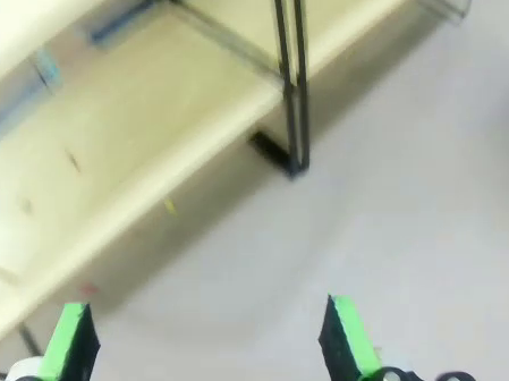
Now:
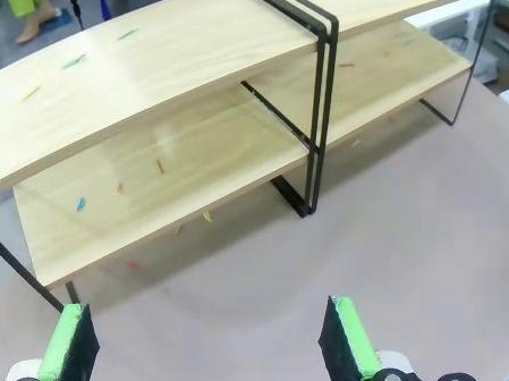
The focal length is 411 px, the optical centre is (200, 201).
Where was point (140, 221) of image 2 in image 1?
[58, 252]
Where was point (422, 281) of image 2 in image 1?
[468, 239]
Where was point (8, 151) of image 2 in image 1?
out of view
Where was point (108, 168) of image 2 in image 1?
[12, 179]
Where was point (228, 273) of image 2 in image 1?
[209, 276]
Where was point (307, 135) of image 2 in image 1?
[277, 68]
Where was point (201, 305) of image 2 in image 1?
[181, 326]
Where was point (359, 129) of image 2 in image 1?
[352, 45]
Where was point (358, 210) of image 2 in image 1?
[368, 153]
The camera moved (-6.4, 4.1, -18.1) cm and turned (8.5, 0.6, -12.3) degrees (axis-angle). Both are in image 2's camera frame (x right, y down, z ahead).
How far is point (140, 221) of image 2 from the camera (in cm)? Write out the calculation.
In image 1: (58, 252)
Lens distortion: too large to triangulate
Depth by eye ≈ 51.6 cm
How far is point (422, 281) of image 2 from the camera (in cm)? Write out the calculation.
In image 1: (468, 239)
Lens distortion: too large to triangulate
Depth by eye ≈ 57.6 cm
